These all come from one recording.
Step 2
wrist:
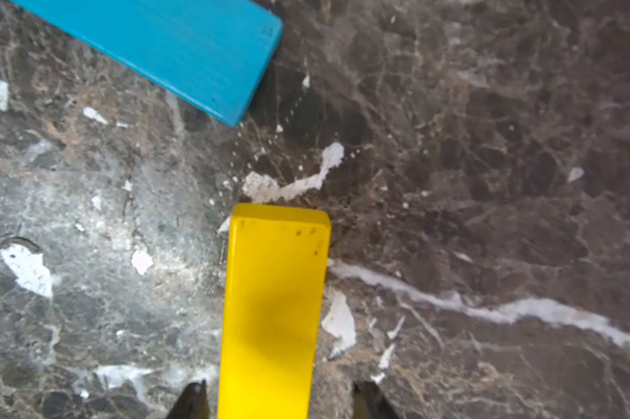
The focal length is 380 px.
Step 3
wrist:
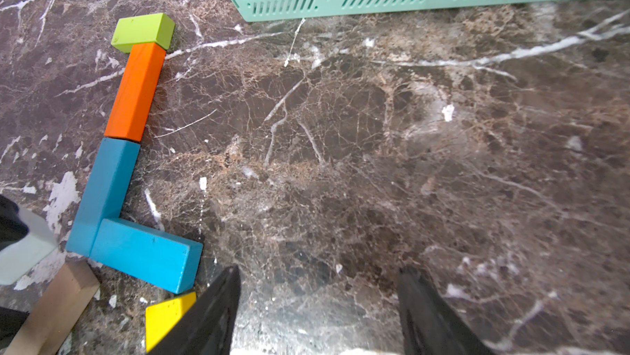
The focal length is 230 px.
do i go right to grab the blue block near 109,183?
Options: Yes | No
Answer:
No
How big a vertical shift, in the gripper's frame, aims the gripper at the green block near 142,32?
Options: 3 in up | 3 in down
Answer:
3 in up
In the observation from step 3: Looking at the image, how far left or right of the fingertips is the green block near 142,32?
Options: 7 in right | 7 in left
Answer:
7 in left
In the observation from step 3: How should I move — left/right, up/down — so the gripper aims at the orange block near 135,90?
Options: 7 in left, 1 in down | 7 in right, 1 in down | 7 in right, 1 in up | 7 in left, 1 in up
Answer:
7 in left, 1 in up
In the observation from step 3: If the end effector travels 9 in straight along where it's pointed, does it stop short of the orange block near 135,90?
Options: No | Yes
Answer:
No
